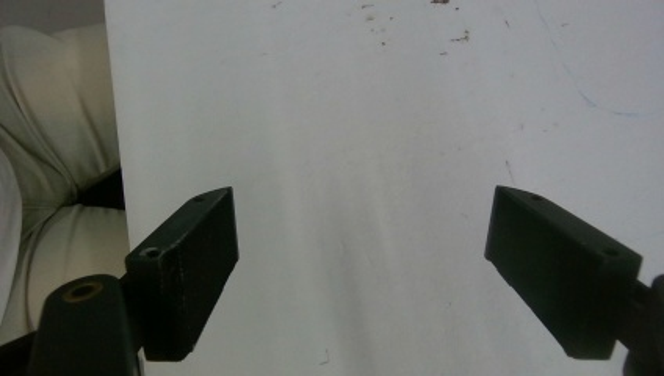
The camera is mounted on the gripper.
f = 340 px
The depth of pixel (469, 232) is 19.8 cm.
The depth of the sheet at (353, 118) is 21.5 cm.
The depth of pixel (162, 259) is 6.6 cm.
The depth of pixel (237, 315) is 19.0 cm.
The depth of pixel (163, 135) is 21.5 cm.
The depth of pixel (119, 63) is 22.7 cm.
